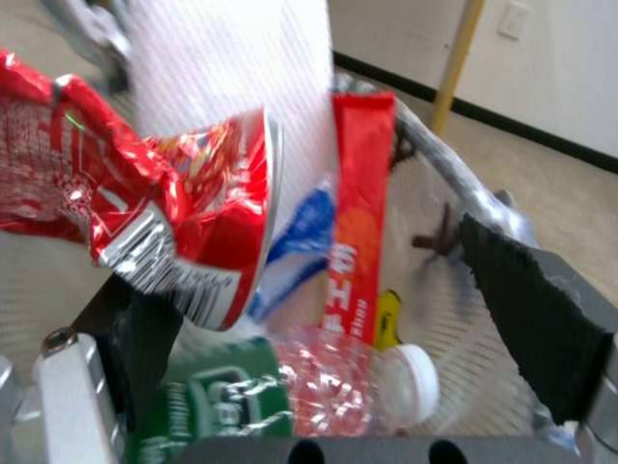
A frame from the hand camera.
From where the picture was taken, point (434, 85) is about 1.5 metres away.
Of the two, point (600, 345) and point (545, 20), the farther is point (545, 20).
Point (432, 88) sits 1.5 metres from the camera.
